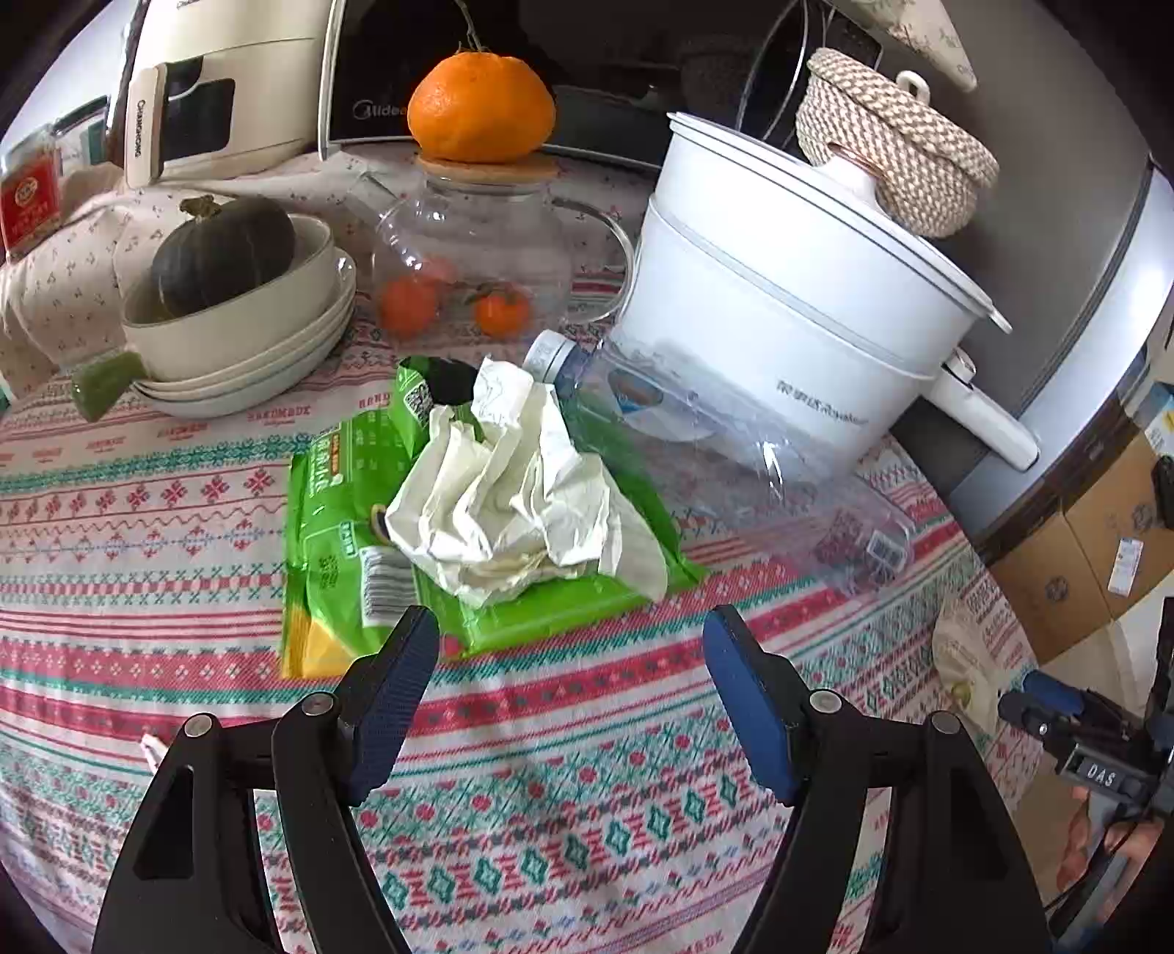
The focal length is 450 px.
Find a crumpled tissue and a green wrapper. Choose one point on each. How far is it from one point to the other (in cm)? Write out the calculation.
Crumpled tissue: pixel (514, 506), depth ≈ 14.7 cm
Green wrapper: pixel (346, 558), depth ≈ 15.8 cm
Offset in the image plane ≈ 7.2 cm
Depth offset = 15.8 - 14.7 = 1.1 cm
Distance = √(offset in the image plane² + depth offset²) = √(7.2² + 1.1²) = 7.3 cm
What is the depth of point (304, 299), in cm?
19.3
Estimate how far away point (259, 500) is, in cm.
18.2
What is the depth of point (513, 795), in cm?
13.8
